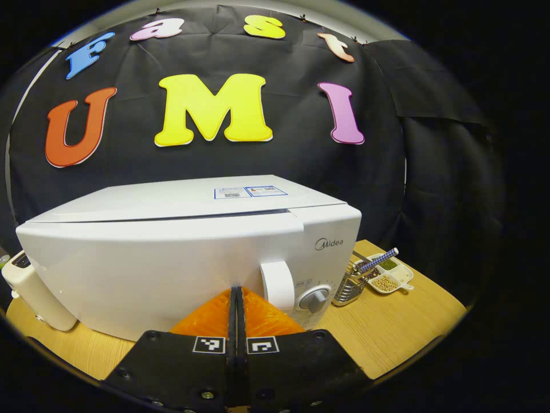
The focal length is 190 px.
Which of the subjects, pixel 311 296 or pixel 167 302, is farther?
pixel 311 296

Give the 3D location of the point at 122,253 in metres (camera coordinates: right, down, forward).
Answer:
(-0.106, 0.038, 0.093)

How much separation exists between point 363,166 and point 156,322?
0.78 meters

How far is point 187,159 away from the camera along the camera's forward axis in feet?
1.44

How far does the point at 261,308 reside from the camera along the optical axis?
103 mm

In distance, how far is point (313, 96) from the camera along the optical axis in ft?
1.76

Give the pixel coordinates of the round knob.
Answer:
(314, 298)

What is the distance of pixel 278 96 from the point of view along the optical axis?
19.57 inches

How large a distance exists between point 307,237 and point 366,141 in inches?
27.33

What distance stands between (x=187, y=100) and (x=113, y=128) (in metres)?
0.24

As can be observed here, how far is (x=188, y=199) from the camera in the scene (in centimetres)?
17.2

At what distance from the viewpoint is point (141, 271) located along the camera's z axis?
10.1 centimetres

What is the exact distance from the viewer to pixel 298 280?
155 mm

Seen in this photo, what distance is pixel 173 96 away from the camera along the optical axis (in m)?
0.38

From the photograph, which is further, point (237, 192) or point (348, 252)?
point (237, 192)

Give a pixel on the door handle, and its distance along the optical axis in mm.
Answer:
(278, 285), 123 mm

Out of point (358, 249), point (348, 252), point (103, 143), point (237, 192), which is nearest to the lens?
point (348, 252)

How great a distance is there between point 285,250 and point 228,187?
5.94 inches

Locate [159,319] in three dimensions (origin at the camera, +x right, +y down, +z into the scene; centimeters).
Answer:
(-10.6, 12.7, 12.0)

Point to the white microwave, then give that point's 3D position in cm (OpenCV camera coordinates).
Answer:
(185, 258), at (-6.0, 4.1, 11.1)
